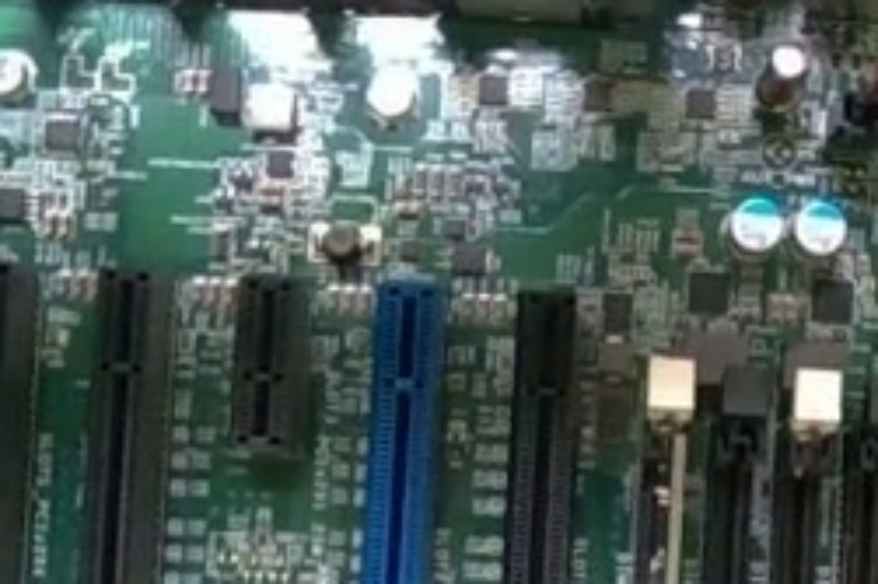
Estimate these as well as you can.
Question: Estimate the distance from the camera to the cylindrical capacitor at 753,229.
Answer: 0.203 m.

